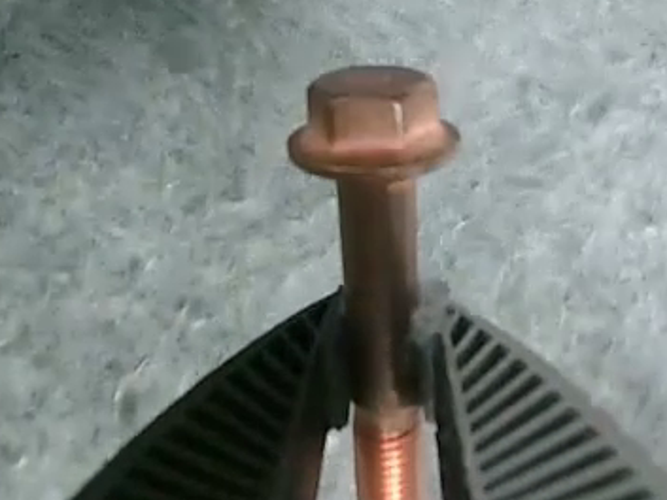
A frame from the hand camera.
The spot at pixel (136, 476) lies at roughly 0.10 m from the camera.
As for the spot at pixel (229, 27) and the spot at pixel (616, 95), the farther away is the spot at pixel (616, 95).
The estimated distance from the spot at pixel (616, 95) to the spot at pixel (189, 436) is 0.19 m.
Measured from the camera, the spot at pixel (382, 121) is 0.10 m away.
Given the spot at pixel (571, 308) and the spot at pixel (133, 338), the farther one from the lens is the spot at pixel (571, 308).
The distance from the camera to the spot at pixel (189, 436) is 0.10 m.
The real-world distance between the spot at pixel (229, 27) and the spot at pixel (133, 338) is approximately 0.08 m.
